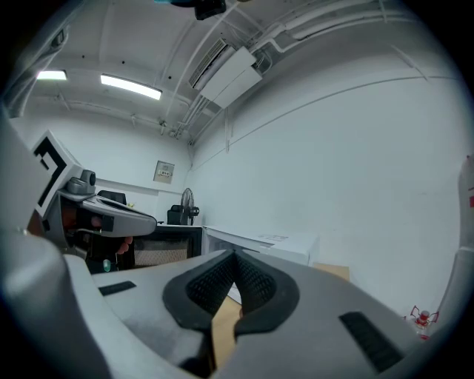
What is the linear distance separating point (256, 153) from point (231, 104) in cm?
146.8

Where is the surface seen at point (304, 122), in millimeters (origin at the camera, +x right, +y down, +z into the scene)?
(621, -657, 846)

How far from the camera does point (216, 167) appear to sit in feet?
6.019

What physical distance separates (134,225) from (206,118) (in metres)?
2.807

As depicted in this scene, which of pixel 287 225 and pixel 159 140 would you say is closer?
pixel 287 225

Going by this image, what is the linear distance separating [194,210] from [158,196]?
143.8cm

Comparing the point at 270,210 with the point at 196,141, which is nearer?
the point at 270,210

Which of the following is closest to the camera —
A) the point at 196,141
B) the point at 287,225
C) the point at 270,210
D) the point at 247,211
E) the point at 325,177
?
the point at 325,177

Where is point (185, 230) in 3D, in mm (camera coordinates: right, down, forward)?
(-208, 154, 418)

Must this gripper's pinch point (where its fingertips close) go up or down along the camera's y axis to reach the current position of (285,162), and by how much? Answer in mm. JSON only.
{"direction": "up", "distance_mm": 326}

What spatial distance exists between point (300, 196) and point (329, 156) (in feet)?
1.236

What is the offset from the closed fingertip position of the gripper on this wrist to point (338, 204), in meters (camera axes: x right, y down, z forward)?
(0.676, 0.023, 0.485)

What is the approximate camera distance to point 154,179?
232.5 centimetres

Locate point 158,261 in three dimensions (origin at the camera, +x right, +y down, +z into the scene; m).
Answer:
(-0.315, 0.274, 0.351)

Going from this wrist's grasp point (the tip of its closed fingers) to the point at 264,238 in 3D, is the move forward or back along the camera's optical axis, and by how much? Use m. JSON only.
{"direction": "forward", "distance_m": 0.191}

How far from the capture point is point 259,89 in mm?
1433

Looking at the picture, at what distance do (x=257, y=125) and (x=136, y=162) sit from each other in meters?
2.732

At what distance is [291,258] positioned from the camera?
0.188m

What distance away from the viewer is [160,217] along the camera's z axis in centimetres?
239.5

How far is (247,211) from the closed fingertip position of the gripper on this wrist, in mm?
1098

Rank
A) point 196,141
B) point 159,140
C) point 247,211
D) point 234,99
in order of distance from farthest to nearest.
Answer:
1. point 196,141
2. point 159,140
3. point 234,99
4. point 247,211

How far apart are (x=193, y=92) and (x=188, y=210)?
2.231 metres

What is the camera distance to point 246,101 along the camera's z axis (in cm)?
161.1

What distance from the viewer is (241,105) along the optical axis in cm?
172.1

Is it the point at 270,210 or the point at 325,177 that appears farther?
the point at 270,210

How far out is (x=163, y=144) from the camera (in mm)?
2469

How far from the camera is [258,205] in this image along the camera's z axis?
1.093 m
